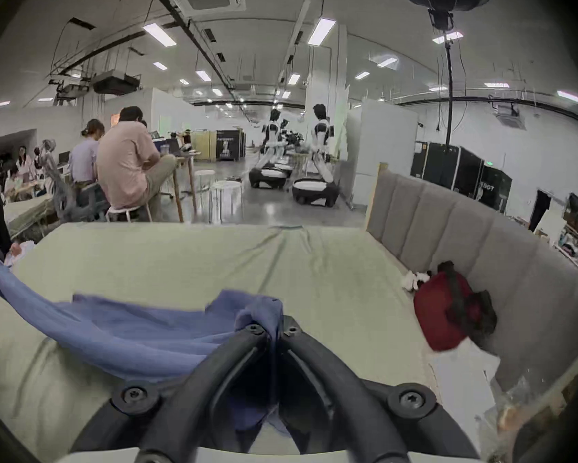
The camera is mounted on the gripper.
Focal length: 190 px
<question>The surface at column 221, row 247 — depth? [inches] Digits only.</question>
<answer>27.9</answer>
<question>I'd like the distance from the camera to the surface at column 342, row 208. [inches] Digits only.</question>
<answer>116.6</answer>
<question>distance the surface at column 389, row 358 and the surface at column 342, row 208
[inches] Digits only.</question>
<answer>108.6</answer>
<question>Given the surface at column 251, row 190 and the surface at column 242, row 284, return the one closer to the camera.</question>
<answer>surface at column 242, row 284</answer>
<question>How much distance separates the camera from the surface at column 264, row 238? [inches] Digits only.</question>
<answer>32.4</answer>
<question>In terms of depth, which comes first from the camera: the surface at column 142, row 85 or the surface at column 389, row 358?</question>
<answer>surface at column 389, row 358</answer>
